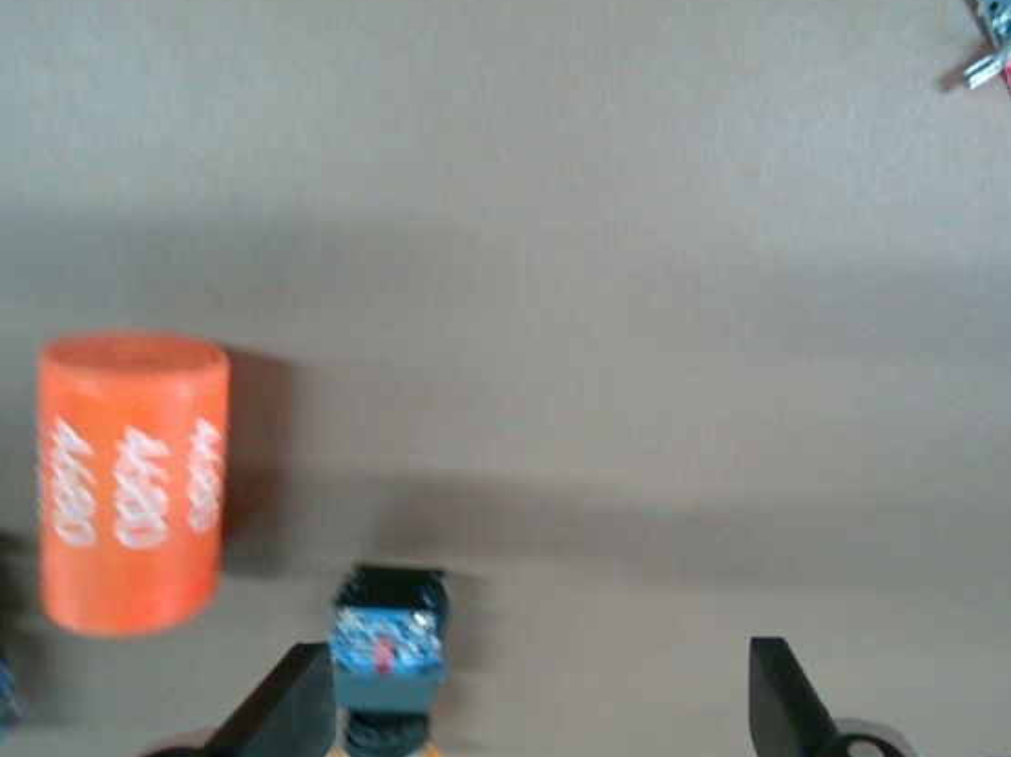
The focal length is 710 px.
Find the distance between the orange cylinder at (132, 400) and the camera.
Answer:
0.192m
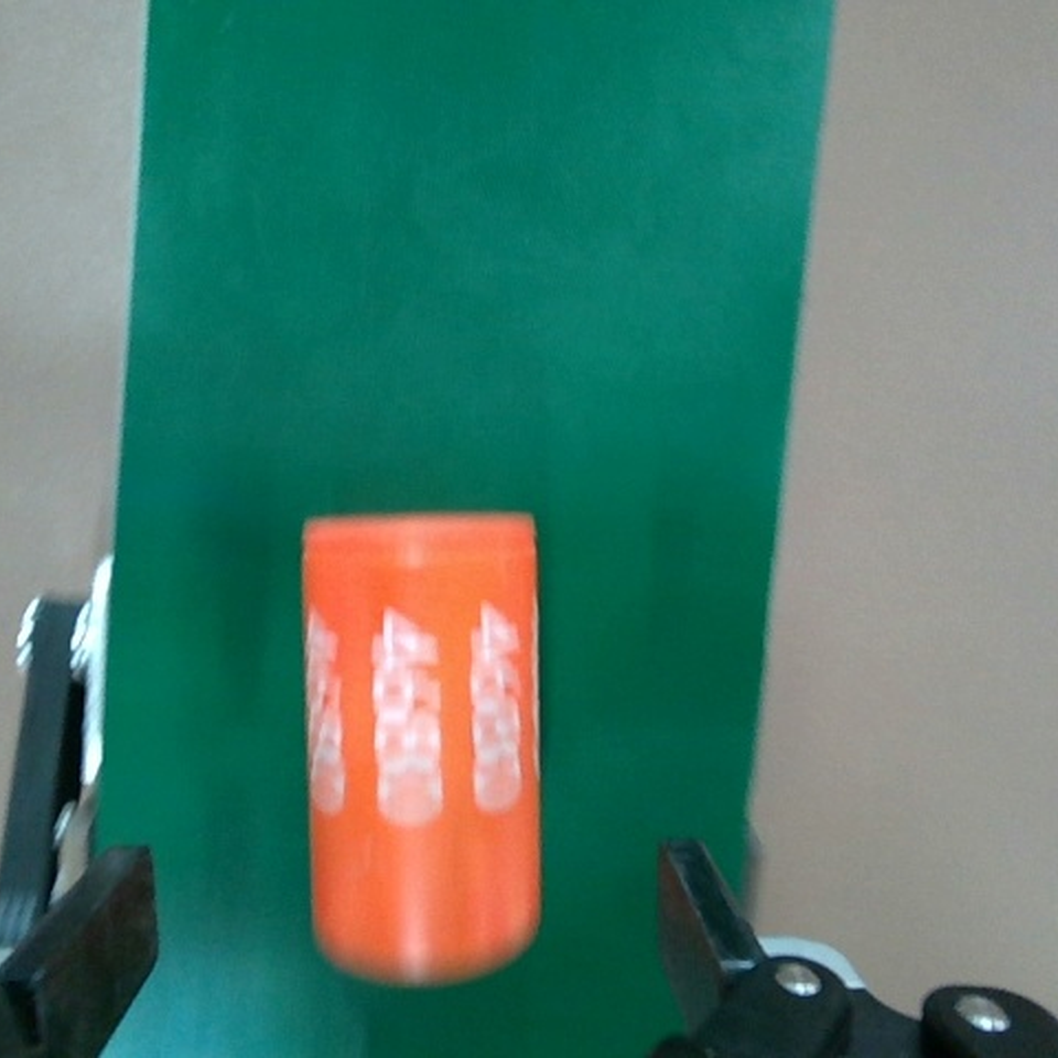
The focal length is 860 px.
Find the distance between the orange cylinder at (422, 600) and the camera.
Answer:
0.150m
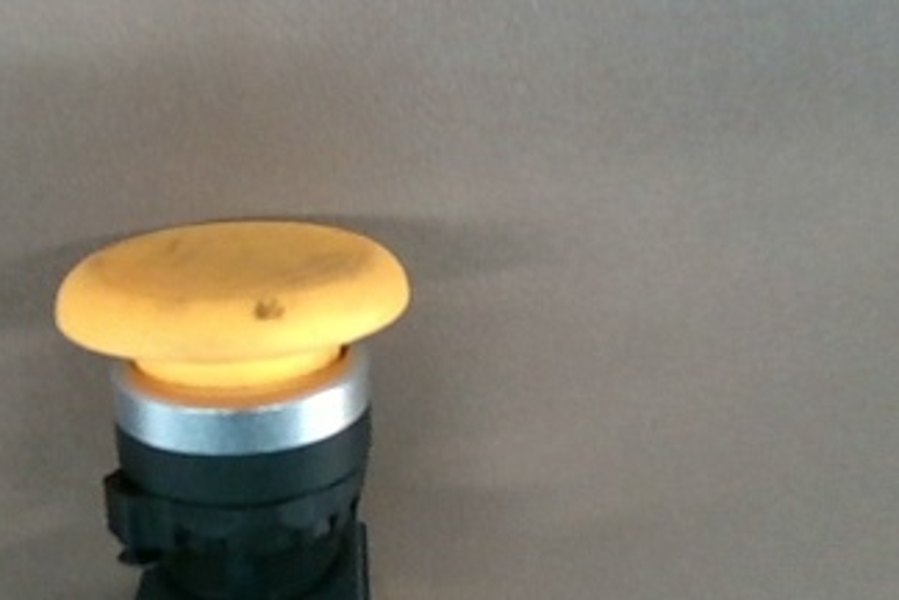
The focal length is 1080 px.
Find the distance between the yellow button at (240, 304) and the camera.
Answer:
0.113m
